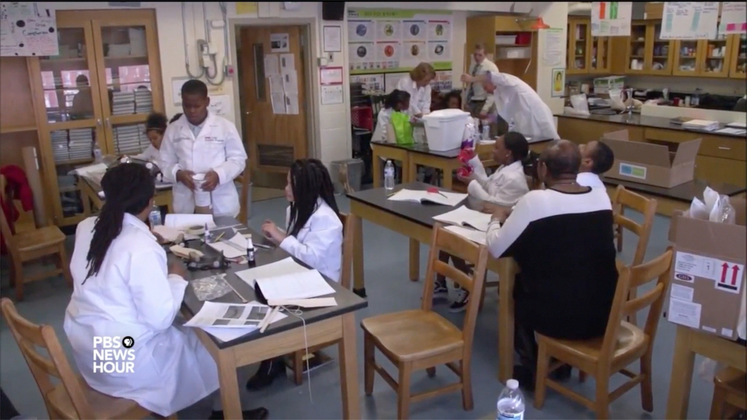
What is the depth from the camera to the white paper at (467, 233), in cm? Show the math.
Opposite edges: (444, 227), (486, 238)
True span across the line of sight ≈ 19.7 cm
Apparent span = √((486 − 444)² + (238 − 227)²) = 43 px
Focal length ≈ 610 px
Depth = focal length × true span / apparent span = 610 × 19.7 / 43 = 279.5 cm
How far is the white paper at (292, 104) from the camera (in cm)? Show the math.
Opposite edges: (291, 92), (292, 114)
True span across the line of sight ≈ 23.4 cm
Apparent span = √((292 − 291)² + (114 − 92)²) = 22 px
Depth = focal length × true span / apparent span = 610 × 23.4 / 22 = 648.8 cm
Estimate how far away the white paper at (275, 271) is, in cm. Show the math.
Opposite edges: (235, 273), (308, 269)
True span across the line of sight ≈ 28.7 cm
Apparent span = √((308 − 235)² + (273 − 269)²) = 73 px
Depth = focal length × true span / apparent span = 610 × 28.7 / 73 = 239.8 cm
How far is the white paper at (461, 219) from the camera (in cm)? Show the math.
Opposite edges: (432, 217), (487, 228)
True span across the line of sight ≈ 27.1 cm
Apparent span = √((487 − 432)² + (228 − 217)²) = 56 px
Depth = focal length × true span / apparent span = 610 × 27.1 / 56 = 295.2 cm
